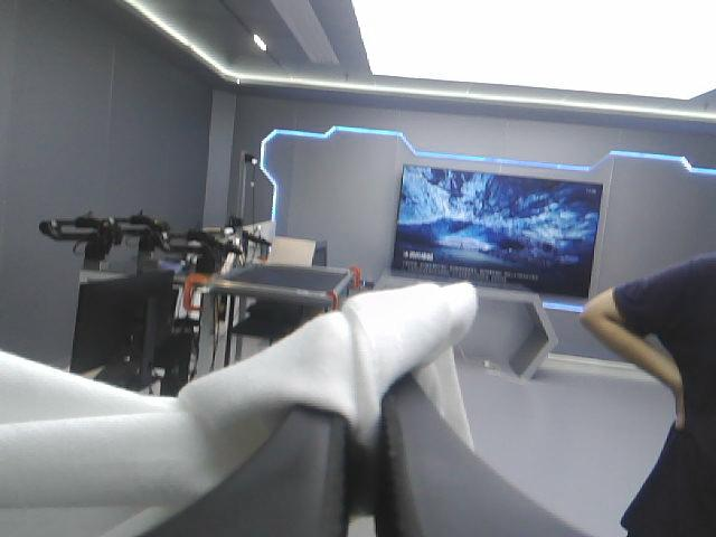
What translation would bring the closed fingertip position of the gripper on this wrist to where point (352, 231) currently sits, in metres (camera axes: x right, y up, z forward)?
(-0.024, 0.100, 3.113)

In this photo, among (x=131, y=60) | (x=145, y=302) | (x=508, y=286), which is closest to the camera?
(x=145, y=302)

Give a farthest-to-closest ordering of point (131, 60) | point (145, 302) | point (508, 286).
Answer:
point (508, 286), point (131, 60), point (145, 302)

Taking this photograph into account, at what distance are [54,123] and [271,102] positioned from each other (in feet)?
4.197

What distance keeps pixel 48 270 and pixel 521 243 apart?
236.1cm

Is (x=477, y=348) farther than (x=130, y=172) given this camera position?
Yes

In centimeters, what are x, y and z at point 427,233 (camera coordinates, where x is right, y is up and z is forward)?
(41.3, 5.4, 320.5)

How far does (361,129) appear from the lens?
3125 millimetres

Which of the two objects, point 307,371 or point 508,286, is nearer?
point 307,371

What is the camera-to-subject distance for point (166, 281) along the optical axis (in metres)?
1.867

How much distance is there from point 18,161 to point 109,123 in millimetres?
487

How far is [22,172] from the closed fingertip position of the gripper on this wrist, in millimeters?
2321

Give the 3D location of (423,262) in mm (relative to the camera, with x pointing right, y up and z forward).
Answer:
(391, -117, 3242)

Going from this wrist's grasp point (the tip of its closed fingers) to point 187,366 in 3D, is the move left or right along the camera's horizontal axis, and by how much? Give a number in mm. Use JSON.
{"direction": "left", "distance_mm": 570}

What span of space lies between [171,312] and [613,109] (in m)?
2.288

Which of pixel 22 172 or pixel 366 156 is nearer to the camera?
pixel 22 172

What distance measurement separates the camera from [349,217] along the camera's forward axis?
126.94 inches

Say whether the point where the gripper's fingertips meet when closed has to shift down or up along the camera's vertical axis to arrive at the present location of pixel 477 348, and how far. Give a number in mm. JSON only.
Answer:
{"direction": "down", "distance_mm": 634}

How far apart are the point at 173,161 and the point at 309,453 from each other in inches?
121.47

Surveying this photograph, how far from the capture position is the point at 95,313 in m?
1.636

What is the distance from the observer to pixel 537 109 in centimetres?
283.5

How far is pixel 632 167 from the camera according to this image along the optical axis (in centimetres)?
298.3

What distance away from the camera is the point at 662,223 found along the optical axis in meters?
3.004

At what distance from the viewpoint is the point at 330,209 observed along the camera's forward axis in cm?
323.4

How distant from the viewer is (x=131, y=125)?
8.461 ft

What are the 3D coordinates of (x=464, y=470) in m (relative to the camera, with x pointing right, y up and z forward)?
(0.014, -0.031, 0.074)
